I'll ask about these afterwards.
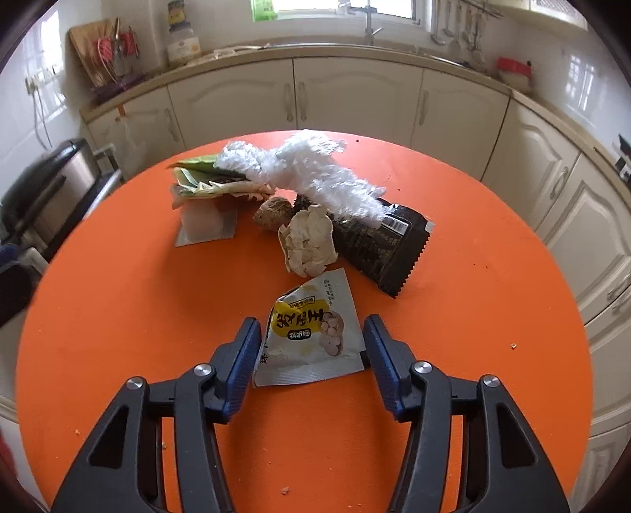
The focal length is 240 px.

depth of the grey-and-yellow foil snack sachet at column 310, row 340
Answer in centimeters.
12.2
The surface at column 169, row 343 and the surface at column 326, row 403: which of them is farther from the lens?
surface at column 169, row 343
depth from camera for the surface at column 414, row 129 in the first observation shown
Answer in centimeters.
76.0
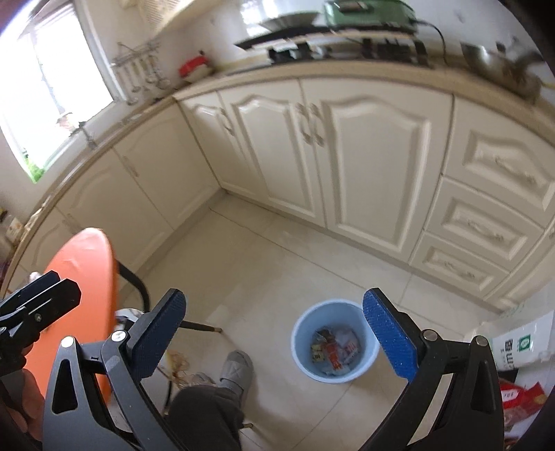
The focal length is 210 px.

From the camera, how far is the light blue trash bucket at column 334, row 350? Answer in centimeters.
67.0
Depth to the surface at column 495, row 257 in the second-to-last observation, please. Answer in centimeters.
15.1
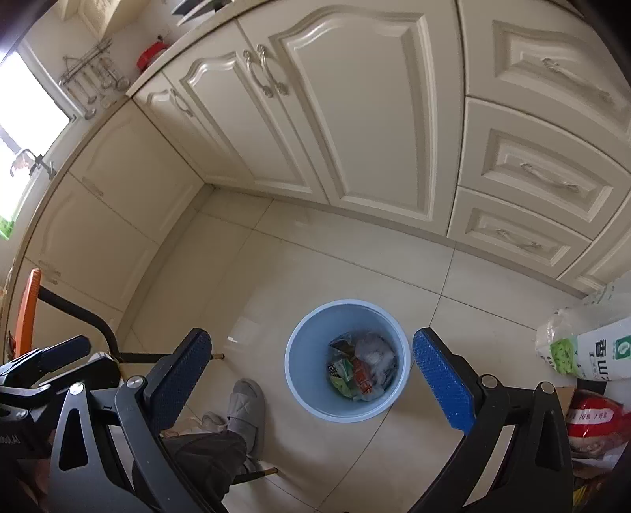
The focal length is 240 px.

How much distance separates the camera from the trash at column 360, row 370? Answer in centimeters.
60.4
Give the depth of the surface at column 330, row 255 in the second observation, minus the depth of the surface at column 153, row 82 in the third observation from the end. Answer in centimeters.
45.1
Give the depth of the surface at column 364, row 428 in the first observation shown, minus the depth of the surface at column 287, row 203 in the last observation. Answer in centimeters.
-95.2
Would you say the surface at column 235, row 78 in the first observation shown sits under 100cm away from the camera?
Yes
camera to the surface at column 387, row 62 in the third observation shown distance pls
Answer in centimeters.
30.2
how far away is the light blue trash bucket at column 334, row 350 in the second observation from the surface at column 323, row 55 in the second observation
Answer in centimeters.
100.5
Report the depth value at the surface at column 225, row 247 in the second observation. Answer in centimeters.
119.5
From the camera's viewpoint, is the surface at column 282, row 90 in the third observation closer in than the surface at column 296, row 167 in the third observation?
Yes
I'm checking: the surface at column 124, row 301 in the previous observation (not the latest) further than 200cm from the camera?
No
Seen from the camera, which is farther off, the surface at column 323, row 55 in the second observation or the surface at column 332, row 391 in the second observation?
surface at column 332, row 391 in the second observation
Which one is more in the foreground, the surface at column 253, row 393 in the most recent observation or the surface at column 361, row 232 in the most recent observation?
surface at column 253, row 393 in the most recent observation
